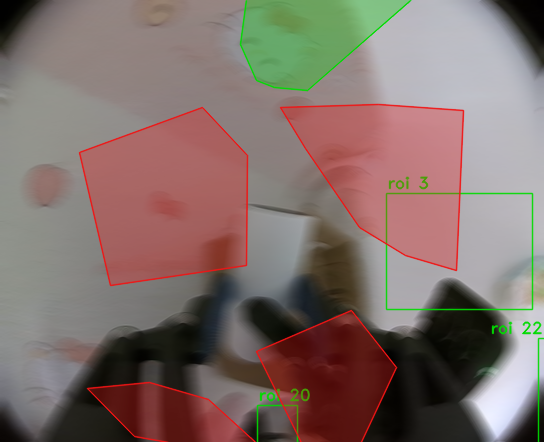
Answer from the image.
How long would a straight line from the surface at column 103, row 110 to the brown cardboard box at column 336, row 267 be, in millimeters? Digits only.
572

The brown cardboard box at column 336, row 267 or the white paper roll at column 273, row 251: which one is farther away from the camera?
brown cardboard box

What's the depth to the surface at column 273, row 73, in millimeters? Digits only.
313

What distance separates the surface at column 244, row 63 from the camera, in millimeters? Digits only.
275

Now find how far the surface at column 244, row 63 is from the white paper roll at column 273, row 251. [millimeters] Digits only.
336

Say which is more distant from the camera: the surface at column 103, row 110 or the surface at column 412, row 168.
surface at column 412, row 168

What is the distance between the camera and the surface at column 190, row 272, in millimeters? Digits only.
299

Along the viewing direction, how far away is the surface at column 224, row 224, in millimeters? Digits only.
392

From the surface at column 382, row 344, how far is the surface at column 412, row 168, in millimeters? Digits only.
699

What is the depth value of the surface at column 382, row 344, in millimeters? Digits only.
65

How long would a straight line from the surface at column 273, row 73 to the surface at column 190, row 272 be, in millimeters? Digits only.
375

